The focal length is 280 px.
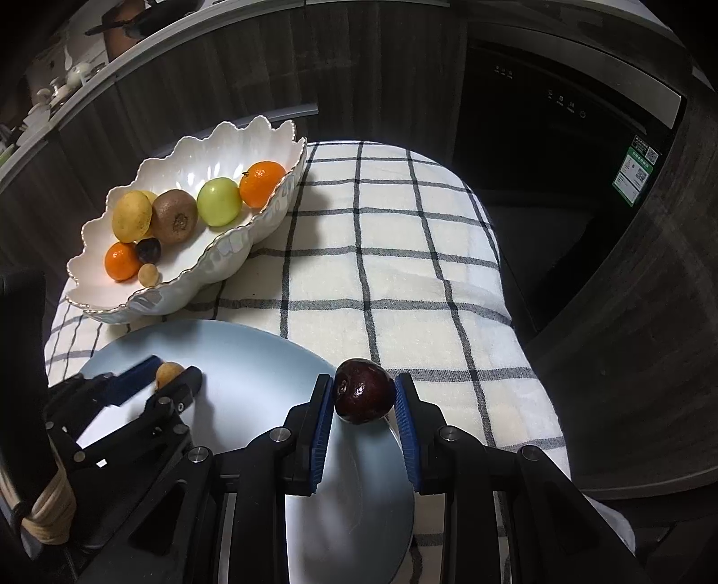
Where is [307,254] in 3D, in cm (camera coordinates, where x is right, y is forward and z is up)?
(-4.8, 23.0, 4.7)

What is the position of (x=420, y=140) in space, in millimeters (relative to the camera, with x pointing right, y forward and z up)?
(177, 736, 526)

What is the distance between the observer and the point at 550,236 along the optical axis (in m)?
0.715

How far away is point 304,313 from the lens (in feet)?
0.653

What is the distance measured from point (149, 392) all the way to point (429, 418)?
205 mm

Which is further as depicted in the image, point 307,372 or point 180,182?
point 180,182

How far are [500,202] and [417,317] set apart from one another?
820 millimetres

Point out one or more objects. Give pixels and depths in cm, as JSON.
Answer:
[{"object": "dark red plum", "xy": [365, 398], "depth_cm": 10.6}]

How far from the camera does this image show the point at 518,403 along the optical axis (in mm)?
154

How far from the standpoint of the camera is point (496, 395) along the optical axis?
0.158 m

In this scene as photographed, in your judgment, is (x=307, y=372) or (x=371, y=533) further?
(x=307, y=372)

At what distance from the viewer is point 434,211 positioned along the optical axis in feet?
0.823

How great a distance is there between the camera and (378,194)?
26.8 cm

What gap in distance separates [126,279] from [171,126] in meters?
0.709

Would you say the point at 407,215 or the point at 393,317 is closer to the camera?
the point at 393,317

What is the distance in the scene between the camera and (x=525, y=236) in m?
0.701

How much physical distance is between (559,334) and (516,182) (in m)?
0.619

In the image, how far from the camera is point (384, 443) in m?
0.129
